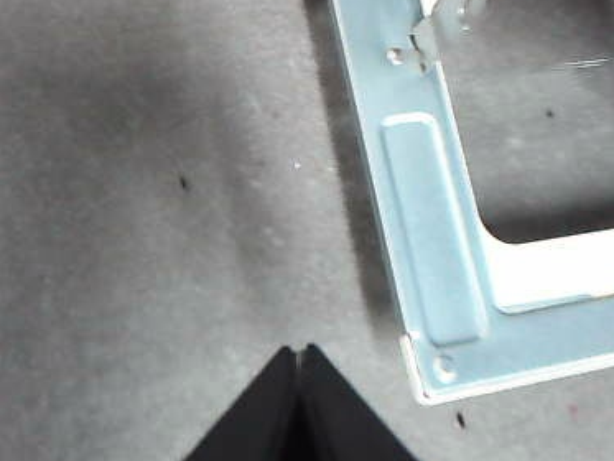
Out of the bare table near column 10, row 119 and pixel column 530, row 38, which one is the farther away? Pixel column 530, row 38, it's more distant.
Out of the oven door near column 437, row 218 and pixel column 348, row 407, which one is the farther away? The oven door near column 437, row 218, it's more distant.
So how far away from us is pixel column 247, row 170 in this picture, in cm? About 26.5 centimetres.
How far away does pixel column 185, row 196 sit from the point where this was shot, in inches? 10.1 inches or so.
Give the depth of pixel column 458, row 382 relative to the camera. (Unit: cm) 22.0 centimetres.
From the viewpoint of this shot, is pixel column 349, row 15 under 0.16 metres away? nope
